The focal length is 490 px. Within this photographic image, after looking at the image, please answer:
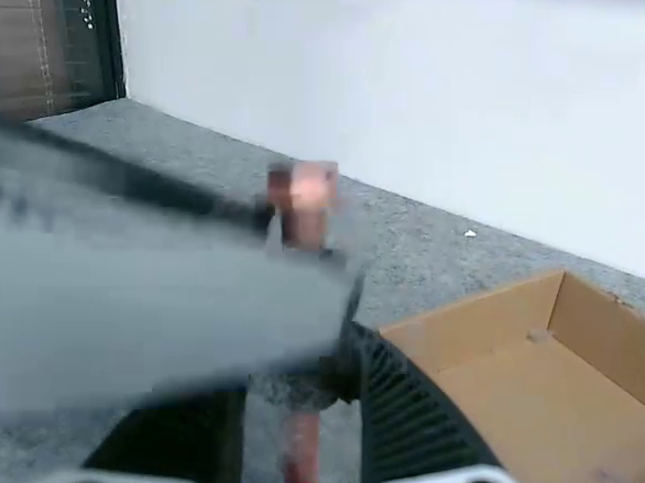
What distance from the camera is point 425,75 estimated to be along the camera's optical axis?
47.1 cm

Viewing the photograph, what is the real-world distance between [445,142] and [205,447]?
44.1cm

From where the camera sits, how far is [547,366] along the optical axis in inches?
12.21

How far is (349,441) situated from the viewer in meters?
0.257

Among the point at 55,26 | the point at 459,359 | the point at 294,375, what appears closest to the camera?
the point at 294,375

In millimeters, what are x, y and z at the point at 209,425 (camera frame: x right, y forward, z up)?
(-20, 91, -33)

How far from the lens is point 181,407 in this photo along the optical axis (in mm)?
92

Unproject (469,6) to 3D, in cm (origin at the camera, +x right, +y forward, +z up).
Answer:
(12.8, 42.7, 20.4)

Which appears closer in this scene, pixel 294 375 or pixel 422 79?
pixel 294 375

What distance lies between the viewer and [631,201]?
40.8 cm

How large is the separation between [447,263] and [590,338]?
0.424 ft

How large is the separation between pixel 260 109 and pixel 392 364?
542mm

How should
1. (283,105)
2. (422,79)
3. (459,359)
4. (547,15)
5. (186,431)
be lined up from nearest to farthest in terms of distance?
1. (186,431)
2. (459,359)
3. (547,15)
4. (422,79)
5. (283,105)

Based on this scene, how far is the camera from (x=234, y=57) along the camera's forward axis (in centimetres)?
59.9

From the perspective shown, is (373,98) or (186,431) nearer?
(186,431)

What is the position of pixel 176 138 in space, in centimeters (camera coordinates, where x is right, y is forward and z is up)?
(-18.2, 62.2, 12.9)

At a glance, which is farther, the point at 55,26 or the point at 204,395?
the point at 55,26

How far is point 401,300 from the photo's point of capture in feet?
1.201

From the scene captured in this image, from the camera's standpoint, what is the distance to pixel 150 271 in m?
0.064

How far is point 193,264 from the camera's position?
6.9 cm

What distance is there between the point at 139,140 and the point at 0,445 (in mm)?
430

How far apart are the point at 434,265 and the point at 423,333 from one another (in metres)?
0.148

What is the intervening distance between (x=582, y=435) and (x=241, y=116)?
0.508 meters
